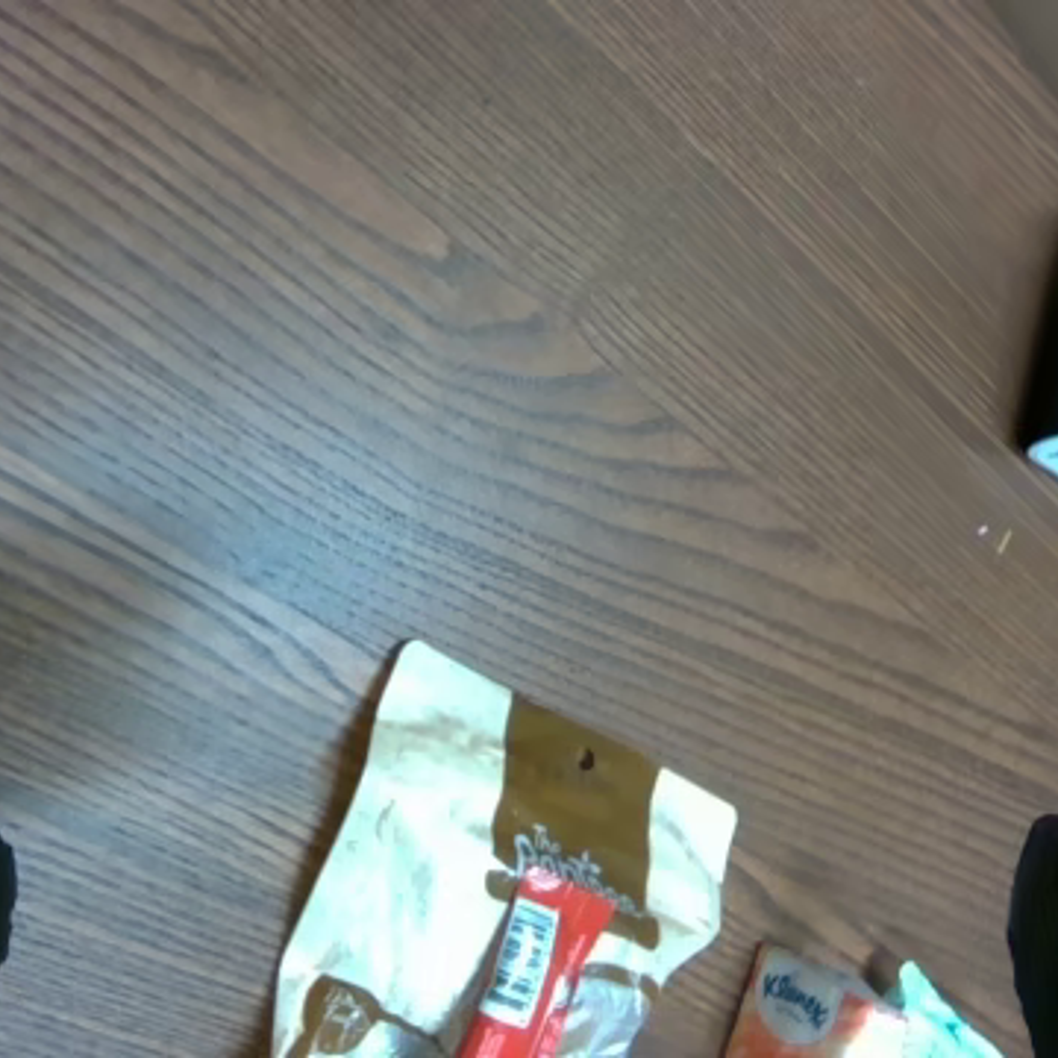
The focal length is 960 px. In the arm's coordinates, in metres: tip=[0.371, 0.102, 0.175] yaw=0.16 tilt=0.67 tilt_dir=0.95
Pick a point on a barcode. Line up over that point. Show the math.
Barcode: pixel (512, 997)
Spot straight below the gripper: (161, 650)
Error right in the picture ≈ 0.088 m
Error up in the picture ≈ -0.098 m
Picture right, in the arm's axes = (cos(yaw), sin(yaw)) = (cos(0.16), sin(0.16)) = (0.987, 0.159)
Picture up, in the arm's axes = (-sin(yaw), cos(yaw)) = (-0.159, 0.987)
Move = error right × picture right + error up × picture up = 0.088 × (0.987, 0.159) + (-0.098) × (-0.159, 0.987) = (0.102, -0.083) m
New position = tip + move = (0.371, 0.102) + (0.102, -0.083) = (0.473, 0.019) m
Length of the move = √(0.102² + (-0.083)²) = 0.132 m
Lined up before moving (within 0.02 m)? 0.132 ≥ 0.02, so no
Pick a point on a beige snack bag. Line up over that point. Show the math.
Beige snack bag: pixel (501, 792)
Spot straight below the gripper: (161, 650)
Error right in the picture ≈ 0.094 m
Error up in the picture ≈ -0.045 m
Picture right, in the arm's axes = (cos(yaw), sin(yaw)) = (cos(0.16), sin(0.16)) = (0.987, 0.159)
Picture up, in the arm's axes = (-sin(yaw), cos(yaw)) = (-0.159, 0.987)
Move = error right × picture right + error up × picture up = 0.094 × (0.987, 0.159) + (-0.045) × (-0.159, 0.987) = (0.100, -0.029) m
New position = tip + move = (0.371, 0.102) + (0.100, -0.029) = (0.471, 0.073) m
Length of the move = √(0.100² + (-0.029)²) = 0.104 m
Lined up before moving (within 0.02 m)? 0.104 ≥ 0.02, so no
